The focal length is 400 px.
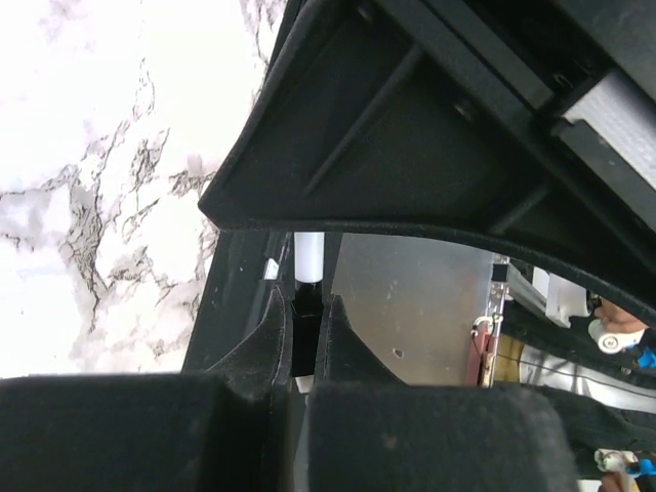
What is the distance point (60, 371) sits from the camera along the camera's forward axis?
0.21 metres

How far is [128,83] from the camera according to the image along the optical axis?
0.745 feet

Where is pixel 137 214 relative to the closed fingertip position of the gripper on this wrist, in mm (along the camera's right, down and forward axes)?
(-107, -40, 85)

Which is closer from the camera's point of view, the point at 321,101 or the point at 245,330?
the point at 321,101

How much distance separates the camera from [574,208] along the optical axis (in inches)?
3.29

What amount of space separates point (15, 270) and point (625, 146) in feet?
0.78

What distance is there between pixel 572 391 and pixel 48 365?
1.05m

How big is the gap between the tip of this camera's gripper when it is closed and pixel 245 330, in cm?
16.2

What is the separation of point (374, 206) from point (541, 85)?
47mm

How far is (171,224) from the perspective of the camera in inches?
9.84

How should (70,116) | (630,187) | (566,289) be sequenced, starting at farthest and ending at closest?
(566,289) > (70,116) > (630,187)

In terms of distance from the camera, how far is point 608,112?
0.217 ft

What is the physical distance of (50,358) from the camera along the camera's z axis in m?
0.20

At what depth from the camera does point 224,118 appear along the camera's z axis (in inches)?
10.89

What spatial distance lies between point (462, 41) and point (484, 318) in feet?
2.00

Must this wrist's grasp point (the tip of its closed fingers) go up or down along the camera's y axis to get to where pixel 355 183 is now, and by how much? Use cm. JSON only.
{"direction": "up", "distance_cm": 3.6}

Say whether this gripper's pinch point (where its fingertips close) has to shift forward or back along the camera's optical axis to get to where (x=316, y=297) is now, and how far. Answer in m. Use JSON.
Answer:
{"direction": "back", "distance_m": 0.020}

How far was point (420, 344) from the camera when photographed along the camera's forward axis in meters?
0.49

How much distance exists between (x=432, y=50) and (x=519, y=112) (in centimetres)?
2.0

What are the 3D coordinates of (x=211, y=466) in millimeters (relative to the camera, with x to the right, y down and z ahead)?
(-12, 21, 39)

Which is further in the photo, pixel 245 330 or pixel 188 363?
pixel 245 330

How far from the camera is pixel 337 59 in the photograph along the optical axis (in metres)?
0.09

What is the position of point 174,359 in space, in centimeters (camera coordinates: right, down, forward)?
(-9.9, 6.9, 25.4)

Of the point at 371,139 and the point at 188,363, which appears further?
the point at 188,363

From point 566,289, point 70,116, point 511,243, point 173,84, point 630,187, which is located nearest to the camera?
point 630,187

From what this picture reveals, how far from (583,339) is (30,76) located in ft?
3.48

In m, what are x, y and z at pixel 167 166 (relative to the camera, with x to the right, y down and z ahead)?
(-0.101, -0.052, 0.247)
